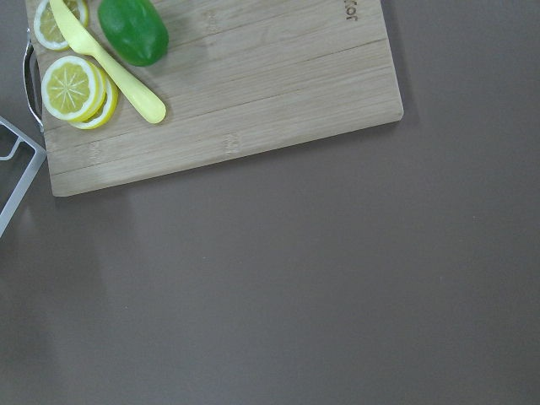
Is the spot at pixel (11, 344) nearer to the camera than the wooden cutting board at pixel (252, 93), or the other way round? The wooden cutting board at pixel (252, 93) is in front.
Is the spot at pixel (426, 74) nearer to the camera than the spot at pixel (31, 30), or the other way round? The spot at pixel (426, 74) is in front.
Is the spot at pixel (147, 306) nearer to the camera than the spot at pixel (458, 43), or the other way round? The spot at pixel (458, 43) is in front.
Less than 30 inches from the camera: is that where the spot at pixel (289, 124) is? yes
